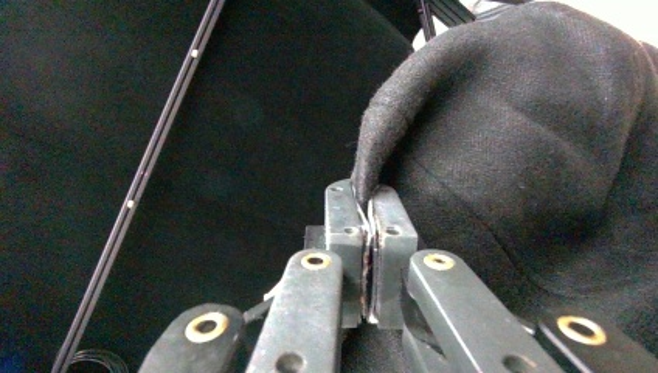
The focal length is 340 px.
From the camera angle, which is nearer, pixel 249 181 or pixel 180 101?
pixel 180 101

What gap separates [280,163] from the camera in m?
1.342

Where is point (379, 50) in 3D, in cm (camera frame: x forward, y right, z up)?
(145.0, 22.0, 58.3)

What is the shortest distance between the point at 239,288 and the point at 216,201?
0.374 m

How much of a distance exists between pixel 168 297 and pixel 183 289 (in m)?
0.058

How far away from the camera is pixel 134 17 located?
1.038 m

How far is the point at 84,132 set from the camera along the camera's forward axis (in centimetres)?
103.7

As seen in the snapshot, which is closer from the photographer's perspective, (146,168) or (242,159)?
(146,168)

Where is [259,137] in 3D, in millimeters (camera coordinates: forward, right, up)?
(1290, -261, 185)

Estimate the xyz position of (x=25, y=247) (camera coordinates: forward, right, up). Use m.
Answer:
(1.034, -0.934, -0.191)

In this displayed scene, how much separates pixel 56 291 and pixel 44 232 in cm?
20.3

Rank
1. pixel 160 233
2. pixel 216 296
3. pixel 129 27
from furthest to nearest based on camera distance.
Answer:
pixel 216 296 > pixel 160 233 > pixel 129 27

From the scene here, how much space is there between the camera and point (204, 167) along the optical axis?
1219 millimetres

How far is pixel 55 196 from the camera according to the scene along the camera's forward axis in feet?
3.405

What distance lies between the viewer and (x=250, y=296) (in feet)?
4.553

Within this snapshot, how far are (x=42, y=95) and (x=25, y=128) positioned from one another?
4.22 inches

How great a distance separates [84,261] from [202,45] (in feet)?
2.666

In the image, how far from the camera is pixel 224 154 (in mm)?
1242

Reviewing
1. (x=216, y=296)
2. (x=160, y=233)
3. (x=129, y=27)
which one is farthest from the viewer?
(x=216, y=296)

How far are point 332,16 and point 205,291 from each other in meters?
1.188

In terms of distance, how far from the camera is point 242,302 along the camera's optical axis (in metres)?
1.377

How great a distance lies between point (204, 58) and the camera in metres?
1.157

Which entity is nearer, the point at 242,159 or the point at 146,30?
the point at 146,30
